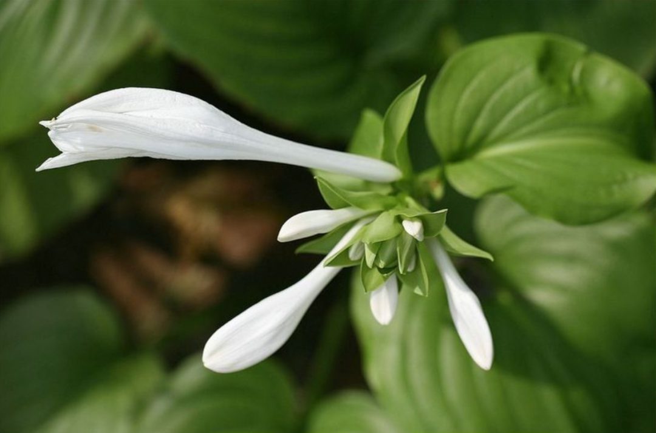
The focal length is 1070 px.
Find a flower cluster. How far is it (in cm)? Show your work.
Location: (345, 229)
Endpoints: (70, 108), (480, 305)
Span in the image = sqrt((480 - 70)**2 + (305 - 108)**2) = 455 px
True span ~ 14.0 cm
Distance = focal length * true span / span in the image = 1070 * 14.0 / 455 = 32.9 cm
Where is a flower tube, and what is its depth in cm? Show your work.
Location: (183, 135)
Endpoints: (42, 122), (399, 172)
Span in the image = sqrt((399 - 42)**2 + (172 - 122)**2) = 360 px
True span ~ 10.2 cm
Distance = focal length * true span / span in the image = 1070 * 10.2 / 360 = 30.3 cm
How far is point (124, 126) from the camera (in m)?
0.294
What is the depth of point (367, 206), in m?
0.342
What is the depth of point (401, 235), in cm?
33.4
